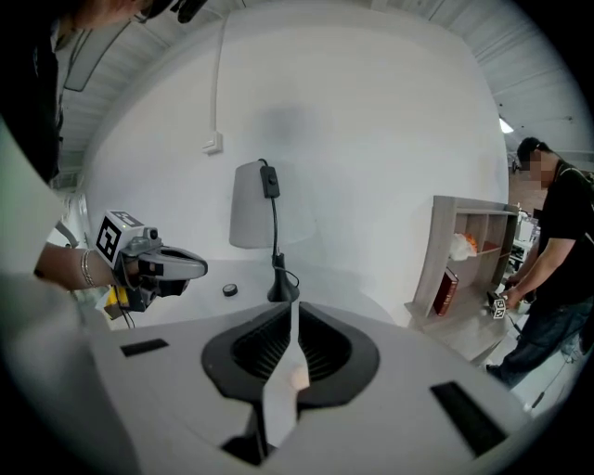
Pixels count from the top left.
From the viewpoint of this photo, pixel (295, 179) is 0.28m away.
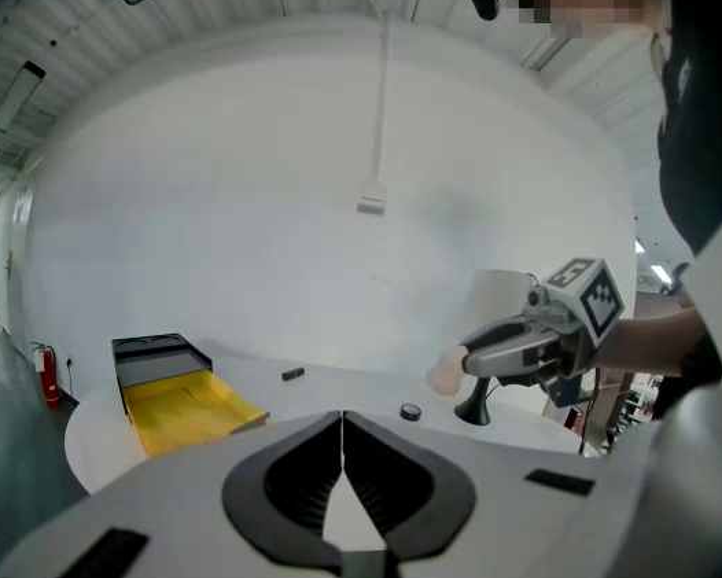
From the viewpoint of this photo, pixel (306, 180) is 0.67m away.
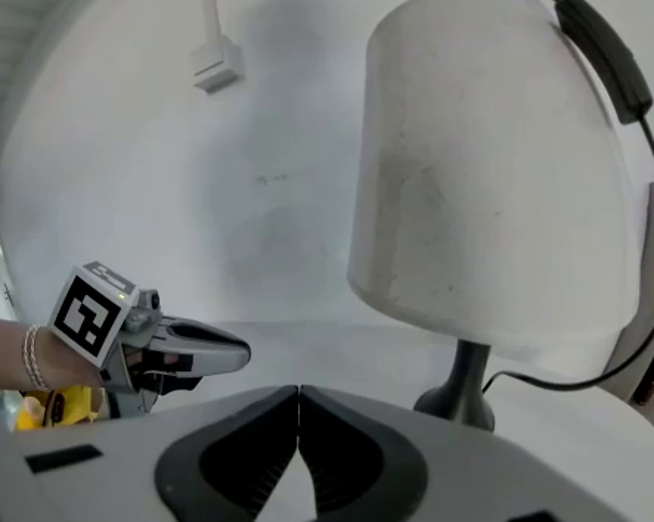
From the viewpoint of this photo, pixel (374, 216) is 0.12m away.
